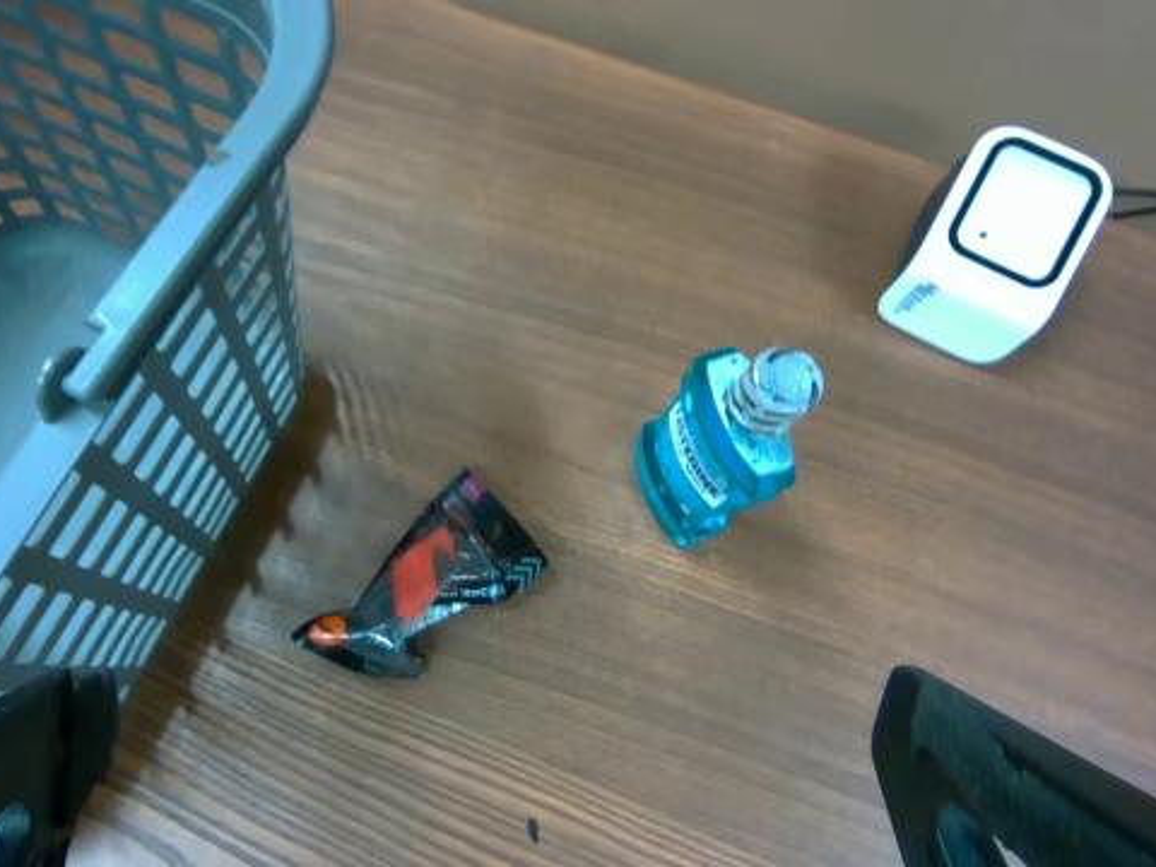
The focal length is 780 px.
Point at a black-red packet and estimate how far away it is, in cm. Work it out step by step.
Pixel: (468, 557)
Edge pixels: (349, 668), (509, 515)
Size in pixels = sqrt((509 - 349)^2 + (668 - 515)^2) = 221 px
Actual size ≈ 12.5 cm
Depth = focal length * actual size / size in pixels = 780 * 12.5 / 221 = 44.1 cm
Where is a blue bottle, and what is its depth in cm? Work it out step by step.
Pixel: (714, 446)
Edge pixels: (689, 369), (772, 496)
Size in pixels = sqrt((772 - 689)^2 + (496 - 369)^2) = 152 px
Actual size ≈ 7.3 cm
Depth = focal length * actual size / size in pixels = 780 * 7.3 / 152 = 37.5 cm
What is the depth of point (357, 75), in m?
0.594
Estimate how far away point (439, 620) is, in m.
0.455
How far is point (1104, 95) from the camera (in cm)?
52.0
